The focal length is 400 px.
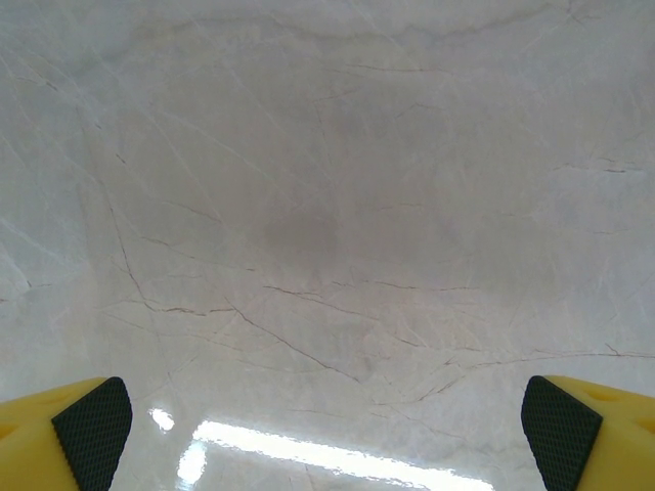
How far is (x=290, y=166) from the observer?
0.541 feet

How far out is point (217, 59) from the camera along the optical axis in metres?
0.163

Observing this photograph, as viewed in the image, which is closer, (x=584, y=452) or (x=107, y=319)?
(x=584, y=452)

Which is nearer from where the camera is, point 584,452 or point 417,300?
point 584,452

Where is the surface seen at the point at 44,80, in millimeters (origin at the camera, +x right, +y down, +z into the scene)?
(-111, -67, 159)

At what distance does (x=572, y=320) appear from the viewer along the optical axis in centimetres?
17.3

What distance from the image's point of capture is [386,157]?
0.548ft

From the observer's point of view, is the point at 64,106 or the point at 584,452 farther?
the point at 64,106

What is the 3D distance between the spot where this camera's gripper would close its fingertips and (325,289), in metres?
0.076

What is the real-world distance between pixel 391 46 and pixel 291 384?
5.77 inches

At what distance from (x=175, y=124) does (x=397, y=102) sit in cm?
9.2

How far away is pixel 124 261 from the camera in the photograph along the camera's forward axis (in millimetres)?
162

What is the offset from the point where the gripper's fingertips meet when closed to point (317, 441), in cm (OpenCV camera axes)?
(-0.2, 4.6, 7.5)

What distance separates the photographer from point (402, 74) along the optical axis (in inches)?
6.57

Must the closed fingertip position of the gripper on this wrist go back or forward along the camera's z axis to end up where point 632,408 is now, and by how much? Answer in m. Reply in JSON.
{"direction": "back", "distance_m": 0.021}

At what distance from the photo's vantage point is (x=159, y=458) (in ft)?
0.537

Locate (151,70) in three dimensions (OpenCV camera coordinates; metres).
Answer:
(-0.069, -0.072, 0.161)

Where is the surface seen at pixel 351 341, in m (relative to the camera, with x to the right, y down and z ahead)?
(0.012, 0.039, 0.168)

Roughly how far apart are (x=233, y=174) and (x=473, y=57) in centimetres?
11.2

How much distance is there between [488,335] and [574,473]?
0.097 m

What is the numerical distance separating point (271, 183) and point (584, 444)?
0.130m

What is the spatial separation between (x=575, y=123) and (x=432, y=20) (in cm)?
7.6

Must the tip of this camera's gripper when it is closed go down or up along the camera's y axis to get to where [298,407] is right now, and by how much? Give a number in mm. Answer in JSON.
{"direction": "down", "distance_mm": 32}

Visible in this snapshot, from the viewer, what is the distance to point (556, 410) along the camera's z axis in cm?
8.1

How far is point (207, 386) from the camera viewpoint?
16.4cm
